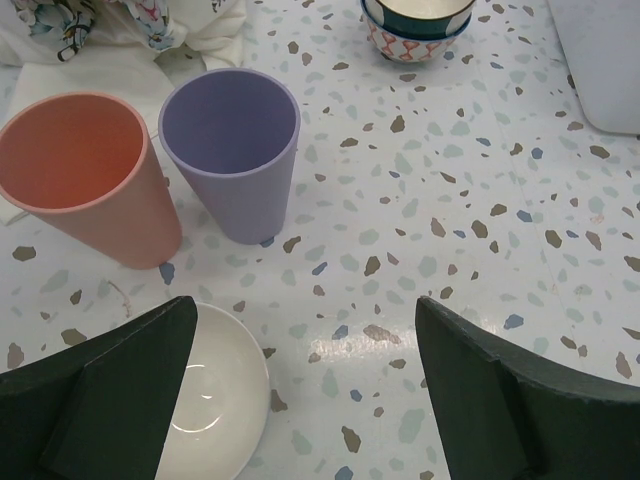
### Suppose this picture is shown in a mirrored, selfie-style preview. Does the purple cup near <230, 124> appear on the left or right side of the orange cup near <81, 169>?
left

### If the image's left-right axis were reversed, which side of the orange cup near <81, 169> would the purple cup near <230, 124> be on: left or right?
left

